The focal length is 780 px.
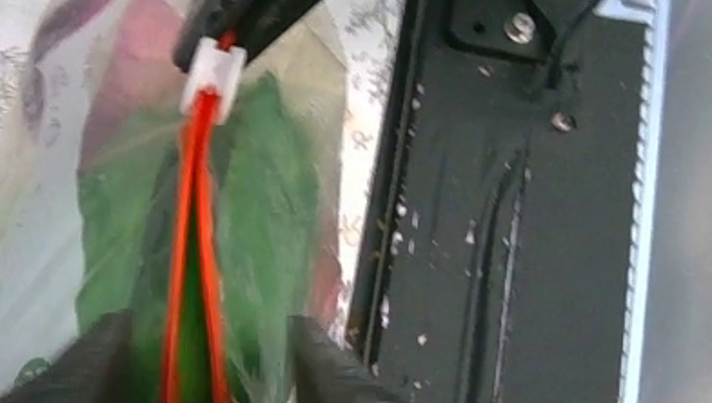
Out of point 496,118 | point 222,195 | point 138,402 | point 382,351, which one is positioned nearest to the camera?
point 138,402

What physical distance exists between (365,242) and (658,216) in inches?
5.92

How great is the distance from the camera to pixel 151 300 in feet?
0.48

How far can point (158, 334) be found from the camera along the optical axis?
141mm

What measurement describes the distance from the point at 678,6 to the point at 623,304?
0.557 feet

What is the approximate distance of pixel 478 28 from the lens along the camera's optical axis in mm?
427

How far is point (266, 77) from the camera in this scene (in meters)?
0.20

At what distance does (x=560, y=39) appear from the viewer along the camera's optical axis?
43.0cm

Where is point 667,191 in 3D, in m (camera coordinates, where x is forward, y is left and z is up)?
(0.430, -0.155, 0.004)

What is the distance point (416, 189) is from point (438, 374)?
91mm

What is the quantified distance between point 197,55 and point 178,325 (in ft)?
0.17

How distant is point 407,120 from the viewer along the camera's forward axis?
0.41 m

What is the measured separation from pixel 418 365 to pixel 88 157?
24.6 cm

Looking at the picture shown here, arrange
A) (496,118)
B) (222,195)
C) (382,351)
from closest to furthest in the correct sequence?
1. (222,195)
2. (382,351)
3. (496,118)

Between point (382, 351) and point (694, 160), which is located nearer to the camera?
point (382, 351)

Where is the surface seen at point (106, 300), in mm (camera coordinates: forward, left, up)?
(151, 50, -20)

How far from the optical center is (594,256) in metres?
0.41

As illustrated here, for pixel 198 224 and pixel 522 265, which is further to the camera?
pixel 522 265

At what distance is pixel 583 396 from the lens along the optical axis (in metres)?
0.39

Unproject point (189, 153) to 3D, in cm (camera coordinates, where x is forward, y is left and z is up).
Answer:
(14.8, 3.2, 0.9)

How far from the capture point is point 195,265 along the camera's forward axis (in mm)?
143

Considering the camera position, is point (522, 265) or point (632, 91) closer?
point (522, 265)

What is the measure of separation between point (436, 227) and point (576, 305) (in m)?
0.08
